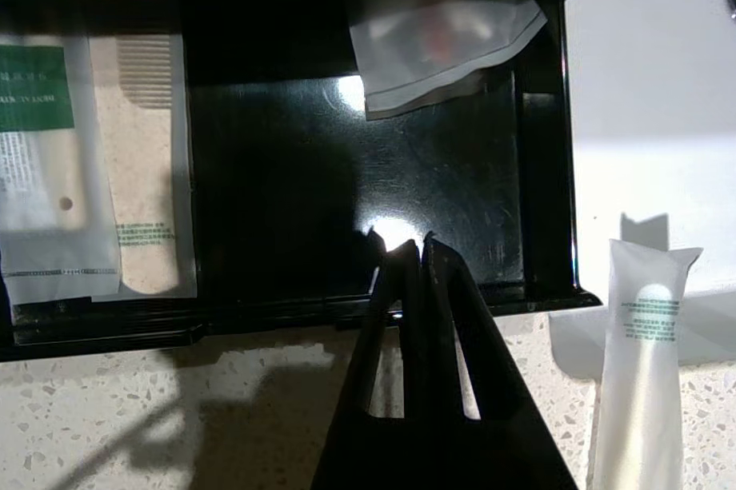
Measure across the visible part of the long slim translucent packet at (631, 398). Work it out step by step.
True size ~ 3.2 cm
Opposite edges: (600, 396), (679, 403)
Size in the image = sqrt((679 - 600)**2 + (403 - 396)**2) = 79 px
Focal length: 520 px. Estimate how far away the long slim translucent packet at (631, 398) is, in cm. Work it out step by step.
Distance from the camera = focal length * true size / size in the image = 520 * 3.2 / 79 = 21.1 cm
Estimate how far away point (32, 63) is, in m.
0.173
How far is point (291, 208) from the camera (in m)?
0.197
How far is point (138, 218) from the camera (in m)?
0.186
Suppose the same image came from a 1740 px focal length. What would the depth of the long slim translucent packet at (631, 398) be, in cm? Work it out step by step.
Distance from the camera = focal length * true size / size in the image = 1740 * 3.2 / 79 = 70.5 cm
